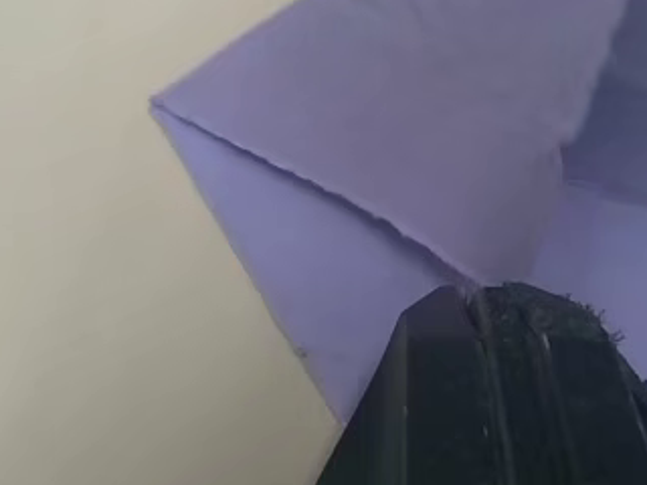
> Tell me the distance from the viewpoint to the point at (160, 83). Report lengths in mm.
120 mm
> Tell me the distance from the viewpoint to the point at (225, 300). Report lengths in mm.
105 mm
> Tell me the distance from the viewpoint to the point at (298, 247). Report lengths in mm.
107 mm
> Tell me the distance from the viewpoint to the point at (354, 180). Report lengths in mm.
108 mm
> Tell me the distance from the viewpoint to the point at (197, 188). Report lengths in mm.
112 mm
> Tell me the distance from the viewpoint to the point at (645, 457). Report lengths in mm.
60 mm
